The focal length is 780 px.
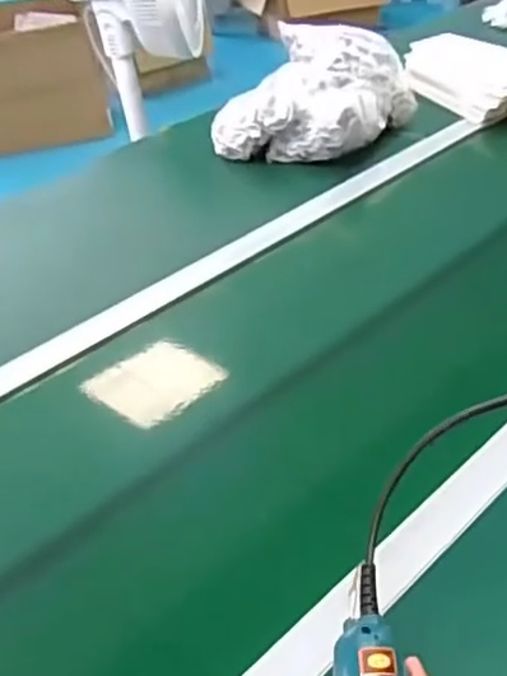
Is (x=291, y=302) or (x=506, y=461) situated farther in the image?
(x=291, y=302)

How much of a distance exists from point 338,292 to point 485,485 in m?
0.63

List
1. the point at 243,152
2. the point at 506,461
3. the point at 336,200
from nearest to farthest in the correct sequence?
1. the point at 506,461
2. the point at 336,200
3. the point at 243,152

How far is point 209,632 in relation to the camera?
3.487 feet

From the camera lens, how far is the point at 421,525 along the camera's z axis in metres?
0.58

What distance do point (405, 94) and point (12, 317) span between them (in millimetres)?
713

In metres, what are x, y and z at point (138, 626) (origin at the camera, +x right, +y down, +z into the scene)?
(-0.155, 0.390, 1.027)

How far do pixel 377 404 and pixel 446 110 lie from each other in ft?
1.51

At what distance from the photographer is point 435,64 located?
1307mm

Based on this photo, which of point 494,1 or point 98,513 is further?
point 494,1

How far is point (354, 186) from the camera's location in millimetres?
1032

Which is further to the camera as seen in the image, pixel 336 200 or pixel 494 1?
pixel 494 1

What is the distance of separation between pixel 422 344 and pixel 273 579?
1.442ft

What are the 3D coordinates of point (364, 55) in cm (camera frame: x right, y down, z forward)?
(16.3, -39.9, 116.0)

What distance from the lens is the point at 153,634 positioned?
1.04 m

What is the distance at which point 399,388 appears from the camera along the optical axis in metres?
1.24

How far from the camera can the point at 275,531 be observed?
1.13 metres

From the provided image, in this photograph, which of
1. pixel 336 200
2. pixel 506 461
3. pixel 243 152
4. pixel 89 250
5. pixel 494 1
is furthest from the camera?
pixel 494 1

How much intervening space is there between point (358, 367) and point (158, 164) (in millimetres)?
464

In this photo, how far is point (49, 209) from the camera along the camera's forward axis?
132.0cm

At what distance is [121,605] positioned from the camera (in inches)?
40.31

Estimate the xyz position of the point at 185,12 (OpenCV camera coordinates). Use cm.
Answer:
(-9.8, -49.4, 128.9)

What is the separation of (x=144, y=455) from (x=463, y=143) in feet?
2.12
